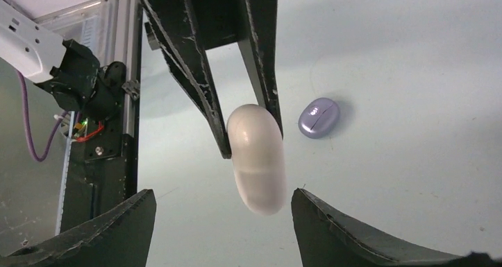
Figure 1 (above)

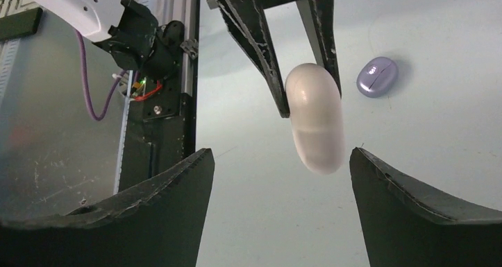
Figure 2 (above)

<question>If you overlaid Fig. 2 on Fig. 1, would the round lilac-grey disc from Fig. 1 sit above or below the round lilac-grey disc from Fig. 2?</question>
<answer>below</answer>
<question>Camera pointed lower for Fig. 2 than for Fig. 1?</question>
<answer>yes</answer>
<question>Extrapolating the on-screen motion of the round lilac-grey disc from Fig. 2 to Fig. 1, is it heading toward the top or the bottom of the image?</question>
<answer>the bottom</answer>
